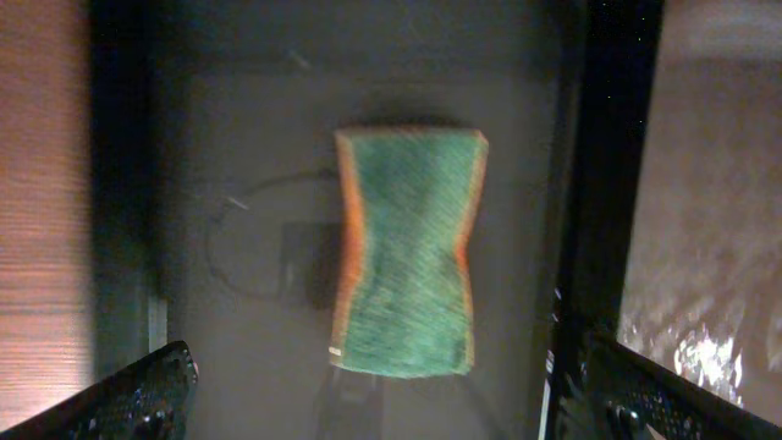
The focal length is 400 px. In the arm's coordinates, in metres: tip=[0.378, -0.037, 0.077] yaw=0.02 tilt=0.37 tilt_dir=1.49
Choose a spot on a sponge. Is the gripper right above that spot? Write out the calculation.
Sponge: at (406, 264)
Spot straight below the gripper: (384, 295)
Gap right in the image ≈ 0.008 m
Gap up in the image ≈ 0.013 m
Image right, in the arm's axes = (cos(yaw), sin(yaw)) = (cos(0.02), sin(0.02)) = (1.000, 0.020)
Image up, in the arm's axes = (-sin(yaw), cos(yaw)) = (-0.020, 1.000)
Move = gap right × image right + gap up × image up = 0.008 × (1.000, 0.020) + 0.013 × (-0.020, 1.000) = (0.008, 0.013) m
New position = tip + move = (0.378, -0.037) + (0.008, 0.013) = (0.386, -0.024) m
Length of the move = √(0.008² + 0.013²) = 0.015 m
Lined up (within 0.02 m)? 0.015 < 0.02, so yes
